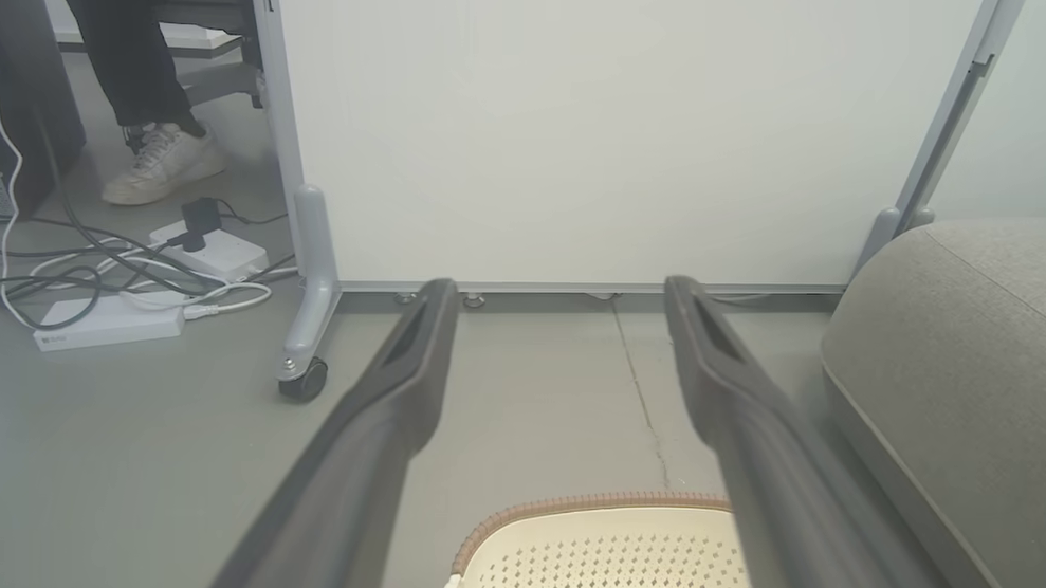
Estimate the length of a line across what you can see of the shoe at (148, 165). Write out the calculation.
True span ≈ 23.9 cm
Edges: (105, 185), (212, 136)
Span in the image = √((212 - 105)² + (185 - 136)²) = 118 px
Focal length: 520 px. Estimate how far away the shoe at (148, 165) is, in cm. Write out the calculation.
Distance = focal length × true span / span in the image = 520 × 23.9 / 118 = 105.3 cm
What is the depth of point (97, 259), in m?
0.843
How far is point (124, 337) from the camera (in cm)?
70.6
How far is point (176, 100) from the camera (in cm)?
107.3
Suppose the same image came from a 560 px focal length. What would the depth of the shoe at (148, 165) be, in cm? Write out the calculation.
Distance = focal length × true span / span in the image = 560 × 23.9 / 118 = 113.4 cm
